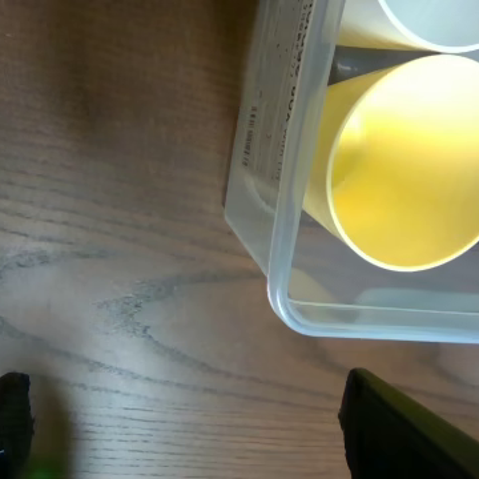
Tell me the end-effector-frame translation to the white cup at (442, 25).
Right 8.8 cm / up 7.4 cm / forward 8.6 cm.

